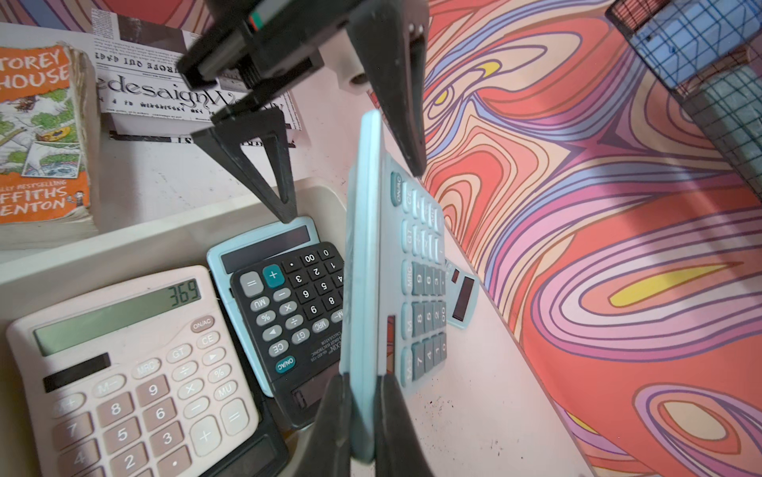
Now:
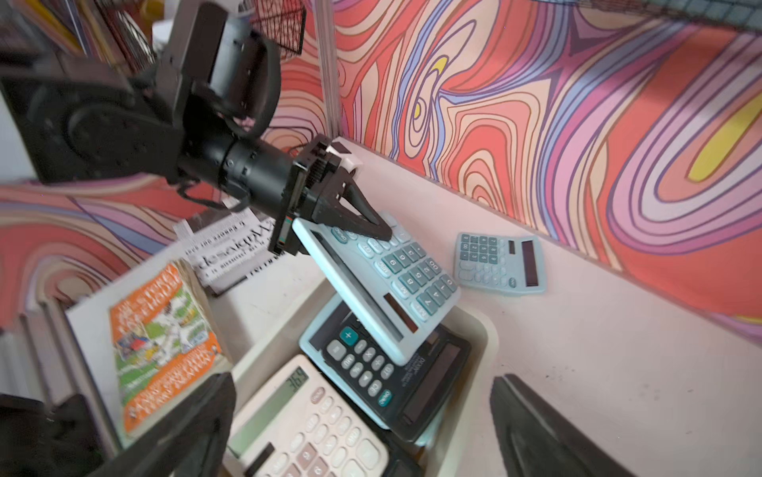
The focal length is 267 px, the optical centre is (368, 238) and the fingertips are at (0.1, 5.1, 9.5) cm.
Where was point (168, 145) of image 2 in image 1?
out of view
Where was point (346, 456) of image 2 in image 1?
[206, 410]
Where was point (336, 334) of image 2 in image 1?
[259, 266]
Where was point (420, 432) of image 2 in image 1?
[310, 421]
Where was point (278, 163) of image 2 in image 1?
out of view
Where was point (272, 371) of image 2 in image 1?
[153, 268]
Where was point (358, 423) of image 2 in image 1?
[238, 377]
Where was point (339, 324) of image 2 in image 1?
[267, 256]
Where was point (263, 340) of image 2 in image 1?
[158, 224]
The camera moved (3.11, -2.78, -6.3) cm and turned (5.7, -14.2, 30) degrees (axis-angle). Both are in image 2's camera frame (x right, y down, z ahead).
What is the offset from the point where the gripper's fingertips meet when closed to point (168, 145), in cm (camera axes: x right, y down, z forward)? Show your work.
In image 1: out of view, so can't triangulate
Depth by eye ≈ 18.3 cm
Right of the camera ≈ -13.6 cm
Down from the camera ≈ -5.9 cm
From the fingertips = (right, down, depth) − fingertips = (-13.6, -5.9, 18.3) − (0.1, 5.1, 9.5) = (-13.7, -11.0, 8.8) cm
Between the fingers? no
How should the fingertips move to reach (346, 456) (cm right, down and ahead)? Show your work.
In image 1: (206, 410)
Lens distortion: small, but non-square pixels can throw off triangulation
Depth by eye ≈ 27.5 cm
Right of the camera ≈ -2.2 cm
Down from the camera ≈ 21.0 cm
From the fingertips = (right, down, depth) − fingertips = (-2.2, 21.0, 27.5) − (0.1, 5.1, 9.5) = (-2.3, 15.9, 18.0) cm
Between the fingers? no
